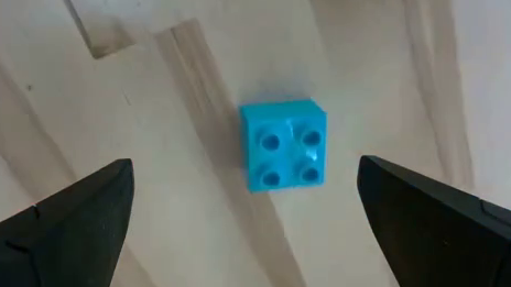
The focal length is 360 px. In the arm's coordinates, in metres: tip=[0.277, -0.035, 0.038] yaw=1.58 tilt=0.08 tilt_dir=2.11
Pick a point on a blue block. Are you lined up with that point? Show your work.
Blue block: pixel (284, 125)
Going straight down, the gripper lands at: (241, 134)
Gap right in the picture ≈ 0.016 m
Gap up in the picture ≈ 0.005 m
Picture right, in the arm's axes = (cos(yaw), sin(yaw)) = (cos(1.58), sin(1.58)) = (-0.009, 1.000)
Picture up, in the arm's axes = (-sin(yaw), cos(yaw)) = (-1.000, -0.009)
Move = gap right × picture right + gap up × picture up = 0.016 × (-0.009, 1.000) + 0.005 × (-1.000, -0.009) = (-0.005, 0.016) m
New position = tip + move = (0.277, -0.035) + (-0.005, 0.016) = (0.272, -0.019) m
Length of the move = √((-0.005)² + 0.016²) = 0.017 m
Lined up (within 0.02 m)? 0.017 < 0.02, so yes
